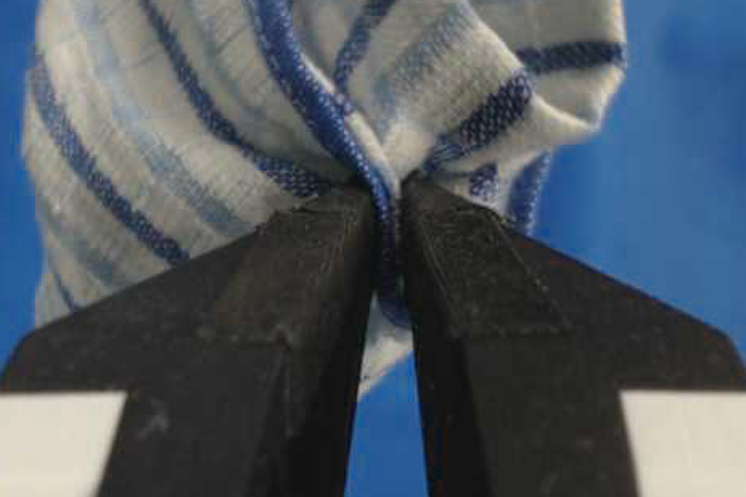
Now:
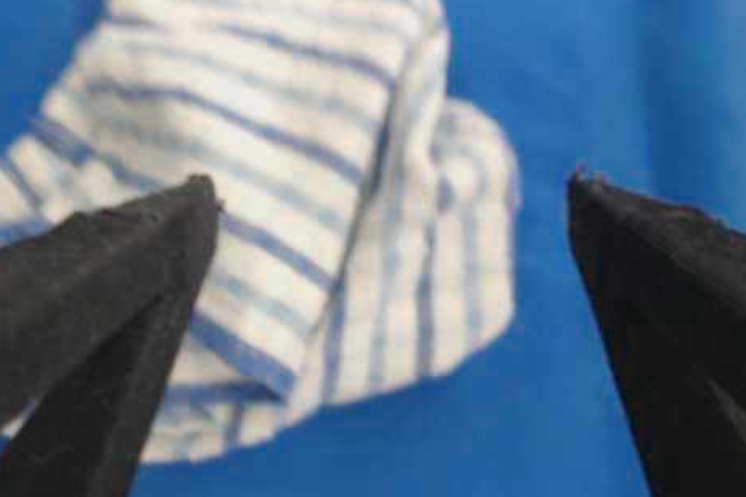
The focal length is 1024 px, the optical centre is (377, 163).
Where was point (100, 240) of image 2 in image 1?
on the gripper
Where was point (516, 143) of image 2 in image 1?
hidden
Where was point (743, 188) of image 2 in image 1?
hidden
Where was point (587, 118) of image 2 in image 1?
hidden
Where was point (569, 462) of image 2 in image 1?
out of view
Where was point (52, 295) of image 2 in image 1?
on the gripper
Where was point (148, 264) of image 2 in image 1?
on the gripper
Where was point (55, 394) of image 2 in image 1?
on the gripper
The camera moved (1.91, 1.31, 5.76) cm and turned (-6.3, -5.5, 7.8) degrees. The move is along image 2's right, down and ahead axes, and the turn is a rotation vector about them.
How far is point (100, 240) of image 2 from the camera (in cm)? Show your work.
In image 1: it moves with the camera, so can't triangulate
Depth by eye ≈ 12.7 cm
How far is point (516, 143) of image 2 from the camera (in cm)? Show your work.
In image 1: hidden, so can't triangulate
Depth by eye ≈ 32.2 cm
